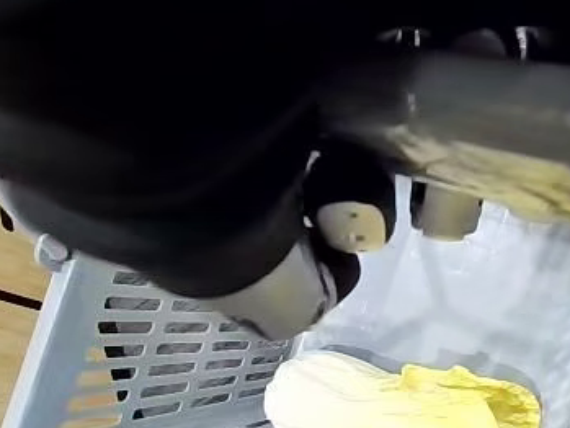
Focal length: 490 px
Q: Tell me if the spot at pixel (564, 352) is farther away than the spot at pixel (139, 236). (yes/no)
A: yes
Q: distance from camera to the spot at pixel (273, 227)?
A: roughly 75 mm
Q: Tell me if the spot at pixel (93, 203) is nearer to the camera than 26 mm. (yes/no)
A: no
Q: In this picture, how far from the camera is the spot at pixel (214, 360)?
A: roughly 337 mm
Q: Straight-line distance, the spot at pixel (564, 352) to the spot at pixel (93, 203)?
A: roughly 320 mm
